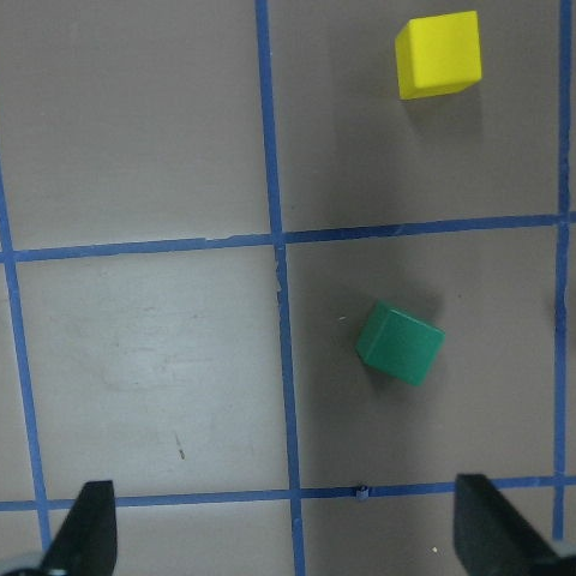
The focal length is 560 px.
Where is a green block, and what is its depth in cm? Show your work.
Position in the image: (397, 342)
Edge pixels: (365, 328), (432, 361)
Size in pixels = sqrt((432 - 365)^2 + (361 - 328)^2) = 75 px
Physical size ≈ 6.0 cm
Distance from the camera = focal length * physical size / size in pixels = 560 * 6.0 / 75 = 44.8 cm
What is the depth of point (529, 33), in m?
0.444
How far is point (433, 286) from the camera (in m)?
0.496
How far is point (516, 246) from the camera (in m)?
0.485
